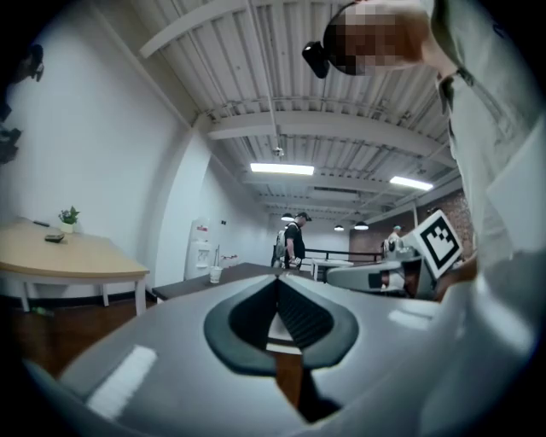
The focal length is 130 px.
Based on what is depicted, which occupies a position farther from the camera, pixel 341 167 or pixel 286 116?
pixel 341 167

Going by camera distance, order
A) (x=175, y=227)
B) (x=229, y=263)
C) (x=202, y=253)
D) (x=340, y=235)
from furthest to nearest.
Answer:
1. (x=340, y=235)
2. (x=229, y=263)
3. (x=202, y=253)
4. (x=175, y=227)

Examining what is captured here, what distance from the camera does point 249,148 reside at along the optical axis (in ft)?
8.043

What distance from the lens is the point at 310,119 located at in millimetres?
1460

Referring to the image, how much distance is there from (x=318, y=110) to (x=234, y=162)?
222.1 cm

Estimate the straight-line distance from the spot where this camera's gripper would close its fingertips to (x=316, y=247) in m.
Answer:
5.155

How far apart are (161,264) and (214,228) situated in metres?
1.450

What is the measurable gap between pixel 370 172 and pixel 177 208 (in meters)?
3.911

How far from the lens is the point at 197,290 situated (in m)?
0.516

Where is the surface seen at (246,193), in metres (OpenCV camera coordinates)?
(-0.868, -0.720, 3.979)

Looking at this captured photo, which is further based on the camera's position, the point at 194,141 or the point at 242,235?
the point at 242,235

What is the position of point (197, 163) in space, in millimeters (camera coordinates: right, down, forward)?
(-1146, -785, 1671)

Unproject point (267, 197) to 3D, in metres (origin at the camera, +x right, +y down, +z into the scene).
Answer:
(-0.266, -0.710, 4.895)

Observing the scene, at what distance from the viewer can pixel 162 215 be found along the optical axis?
1240mm

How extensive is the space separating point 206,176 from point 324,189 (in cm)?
295.5

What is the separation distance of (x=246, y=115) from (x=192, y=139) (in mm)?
877

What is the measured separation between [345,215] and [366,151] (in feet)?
10.146

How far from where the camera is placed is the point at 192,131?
4.900 feet

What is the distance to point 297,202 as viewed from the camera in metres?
4.650

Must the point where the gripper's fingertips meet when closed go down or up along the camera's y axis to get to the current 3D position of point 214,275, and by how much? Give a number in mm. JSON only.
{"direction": "down", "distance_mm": 291}

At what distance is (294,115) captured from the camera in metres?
1.506

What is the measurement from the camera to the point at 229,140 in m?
2.264

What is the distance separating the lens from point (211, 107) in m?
1.527

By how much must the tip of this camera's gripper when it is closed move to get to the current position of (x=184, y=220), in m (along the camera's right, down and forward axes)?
(-1.253, 0.012, 1.463)

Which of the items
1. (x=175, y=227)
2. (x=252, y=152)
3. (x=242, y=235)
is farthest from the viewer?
(x=242, y=235)

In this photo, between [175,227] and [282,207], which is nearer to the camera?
[175,227]

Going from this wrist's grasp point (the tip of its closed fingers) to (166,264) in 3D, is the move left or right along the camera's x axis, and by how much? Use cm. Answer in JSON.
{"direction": "left", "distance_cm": 135.8}
